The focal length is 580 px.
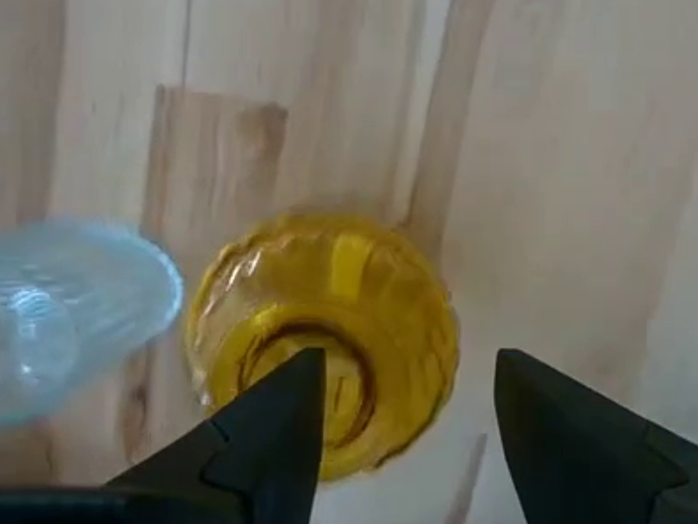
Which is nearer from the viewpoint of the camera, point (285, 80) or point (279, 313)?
point (279, 313)

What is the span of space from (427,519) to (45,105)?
7.67 inches

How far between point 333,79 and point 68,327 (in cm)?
10.7

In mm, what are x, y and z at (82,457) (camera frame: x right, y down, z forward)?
(-98, 72, 212)

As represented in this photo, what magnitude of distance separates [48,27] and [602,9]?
0.576ft

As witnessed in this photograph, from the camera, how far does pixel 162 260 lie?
0.641 ft

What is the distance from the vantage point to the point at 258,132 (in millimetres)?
189

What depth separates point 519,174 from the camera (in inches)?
7.31

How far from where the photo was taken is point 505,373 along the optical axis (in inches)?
3.94

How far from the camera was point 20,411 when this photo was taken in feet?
0.438

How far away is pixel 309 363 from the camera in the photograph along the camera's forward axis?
9.6cm

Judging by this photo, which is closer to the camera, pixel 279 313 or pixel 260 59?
pixel 279 313

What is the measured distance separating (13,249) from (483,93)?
0.141 metres

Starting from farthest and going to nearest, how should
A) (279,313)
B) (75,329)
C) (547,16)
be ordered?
1. (547,16)
2. (75,329)
3. (279,313)

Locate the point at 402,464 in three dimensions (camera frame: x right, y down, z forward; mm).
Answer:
(19, 73, 204)

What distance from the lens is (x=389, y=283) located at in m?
0.117

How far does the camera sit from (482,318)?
194mm
